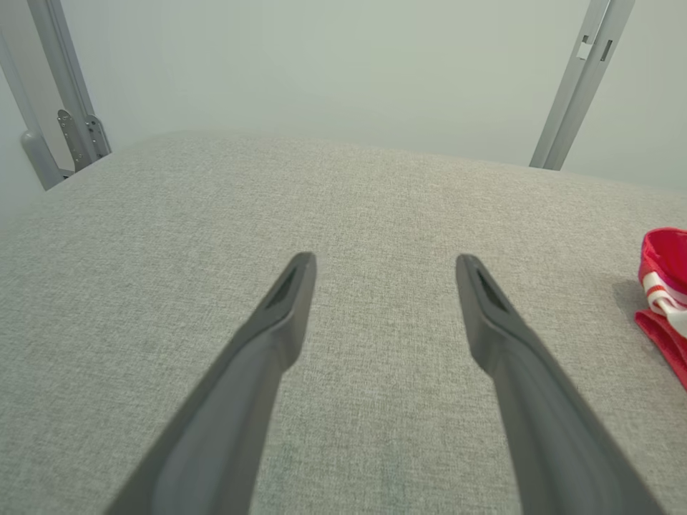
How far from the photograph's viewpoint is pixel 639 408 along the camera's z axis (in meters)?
0.172

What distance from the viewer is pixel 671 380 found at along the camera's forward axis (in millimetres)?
183

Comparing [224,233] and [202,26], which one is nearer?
[224,233]

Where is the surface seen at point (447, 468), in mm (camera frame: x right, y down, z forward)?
(48, 96, 156)

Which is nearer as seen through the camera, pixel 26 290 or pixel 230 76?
pixel 26 290

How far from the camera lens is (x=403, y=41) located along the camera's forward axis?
60.5cm

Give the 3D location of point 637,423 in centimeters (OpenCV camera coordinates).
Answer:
(15.3, 8.7, 16.7)

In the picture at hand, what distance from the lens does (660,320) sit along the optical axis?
19.8 cm

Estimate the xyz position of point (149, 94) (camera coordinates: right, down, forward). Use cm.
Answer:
(-40.6, -34.6, 74.2)

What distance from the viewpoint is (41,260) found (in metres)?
0.248

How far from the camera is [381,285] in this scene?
0.233 m

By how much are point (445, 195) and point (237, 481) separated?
30.4cm

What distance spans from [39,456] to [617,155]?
0.919 metres

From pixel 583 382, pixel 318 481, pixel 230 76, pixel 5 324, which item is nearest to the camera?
pixel 318 481

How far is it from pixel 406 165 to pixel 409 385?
0.270m

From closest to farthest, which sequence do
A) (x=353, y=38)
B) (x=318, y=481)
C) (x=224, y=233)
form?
(x=318, y=481)
(x=224, y=233)
(x=353, y=38)

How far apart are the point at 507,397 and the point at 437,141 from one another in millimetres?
713

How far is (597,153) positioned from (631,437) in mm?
709

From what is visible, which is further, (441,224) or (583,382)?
(441,224)

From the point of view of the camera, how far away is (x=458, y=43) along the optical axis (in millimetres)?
591

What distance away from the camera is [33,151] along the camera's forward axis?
2.251ft

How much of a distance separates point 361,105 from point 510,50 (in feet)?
0.952

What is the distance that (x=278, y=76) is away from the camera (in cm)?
67.8
